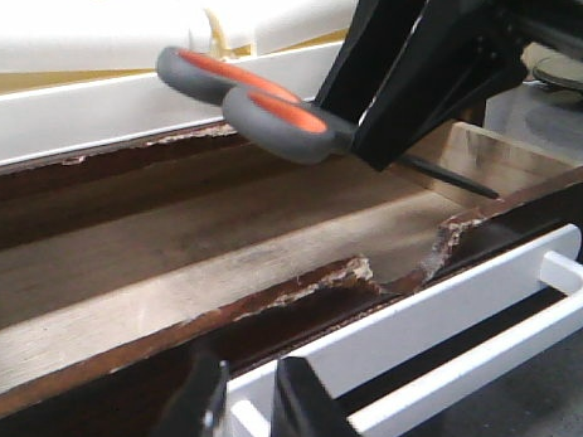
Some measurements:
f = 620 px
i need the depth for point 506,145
36.8 cm
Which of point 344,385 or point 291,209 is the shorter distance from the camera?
Point 344,385
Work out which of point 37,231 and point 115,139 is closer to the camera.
Point 115,139
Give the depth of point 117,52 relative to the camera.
26.3 cm
